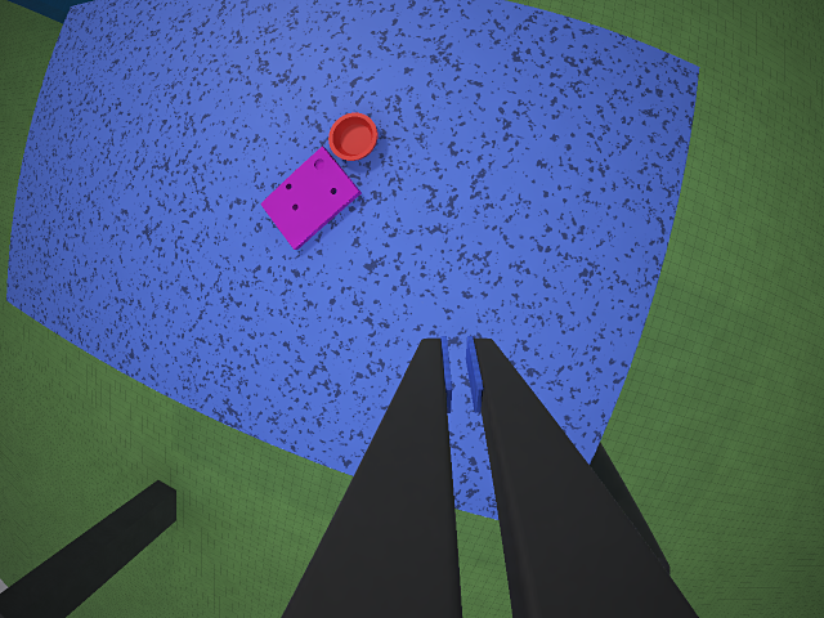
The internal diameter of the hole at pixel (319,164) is 1.2 cm.
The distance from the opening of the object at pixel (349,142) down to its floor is 1.3 cm.
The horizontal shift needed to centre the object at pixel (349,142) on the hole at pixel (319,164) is 4.8 cm.
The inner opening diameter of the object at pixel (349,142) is 4.5 cm.
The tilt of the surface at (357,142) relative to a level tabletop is 0 degrees.
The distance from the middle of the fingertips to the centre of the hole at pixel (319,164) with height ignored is 20.7 cm.
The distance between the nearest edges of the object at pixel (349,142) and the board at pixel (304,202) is 0.6 cm.
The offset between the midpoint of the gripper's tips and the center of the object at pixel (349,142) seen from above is 19.7 cm.
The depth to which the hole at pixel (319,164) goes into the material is 0.4 cm.
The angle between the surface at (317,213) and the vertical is 90 degrees.
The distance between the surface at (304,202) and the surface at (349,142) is 8.3 cm.
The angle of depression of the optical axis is 78 degrees.
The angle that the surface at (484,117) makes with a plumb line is 90 degrees.
